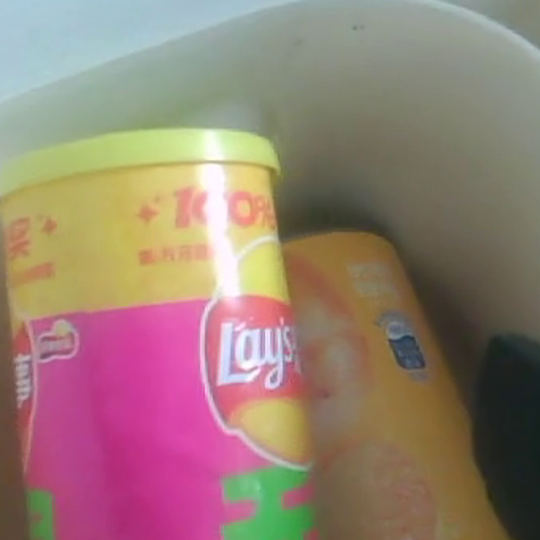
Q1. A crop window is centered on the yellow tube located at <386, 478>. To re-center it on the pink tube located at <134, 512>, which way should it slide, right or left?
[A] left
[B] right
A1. [A] left

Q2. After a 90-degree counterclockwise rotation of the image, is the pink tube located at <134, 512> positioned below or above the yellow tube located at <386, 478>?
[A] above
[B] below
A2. [B] below

